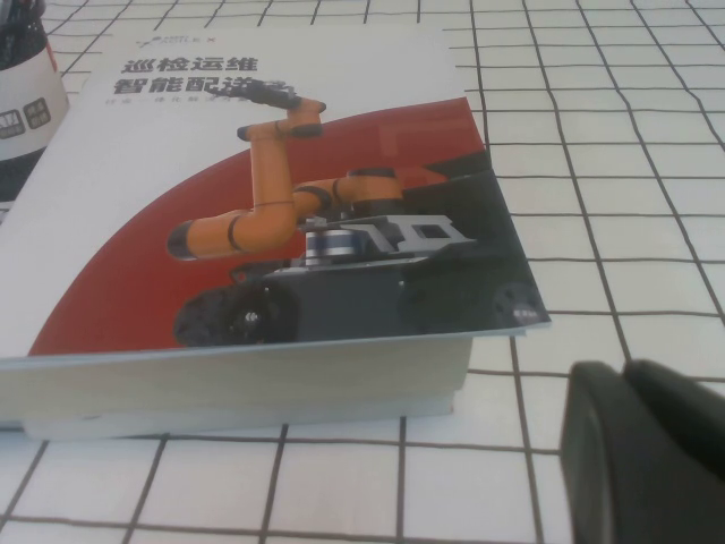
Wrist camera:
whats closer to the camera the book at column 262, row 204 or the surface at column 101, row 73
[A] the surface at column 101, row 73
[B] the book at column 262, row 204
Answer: [B] the book at column 262, row 204
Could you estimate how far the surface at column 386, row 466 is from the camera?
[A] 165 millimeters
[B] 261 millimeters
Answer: [B] 261 millimeters
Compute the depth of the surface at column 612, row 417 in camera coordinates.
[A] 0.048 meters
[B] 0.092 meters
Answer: [B] 0.092 meters
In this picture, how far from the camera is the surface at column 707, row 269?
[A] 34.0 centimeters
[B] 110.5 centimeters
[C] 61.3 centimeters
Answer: [A] 34.0 centimeters
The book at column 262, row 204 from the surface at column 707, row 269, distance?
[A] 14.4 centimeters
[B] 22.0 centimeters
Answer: [B] 22.0 centimeters
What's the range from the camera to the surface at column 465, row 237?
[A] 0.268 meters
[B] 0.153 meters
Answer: [A] 0.268 meters
